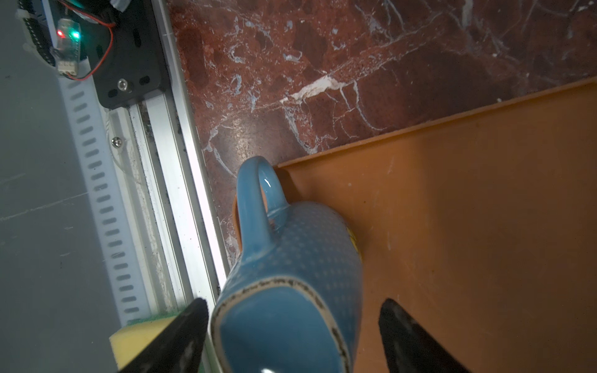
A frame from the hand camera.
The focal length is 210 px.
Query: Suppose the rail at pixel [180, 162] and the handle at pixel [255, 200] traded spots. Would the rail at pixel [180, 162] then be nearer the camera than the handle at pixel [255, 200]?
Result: yes
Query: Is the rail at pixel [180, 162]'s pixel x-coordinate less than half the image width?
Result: yes
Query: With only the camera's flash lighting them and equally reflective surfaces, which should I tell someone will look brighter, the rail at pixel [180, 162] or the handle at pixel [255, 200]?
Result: the handle
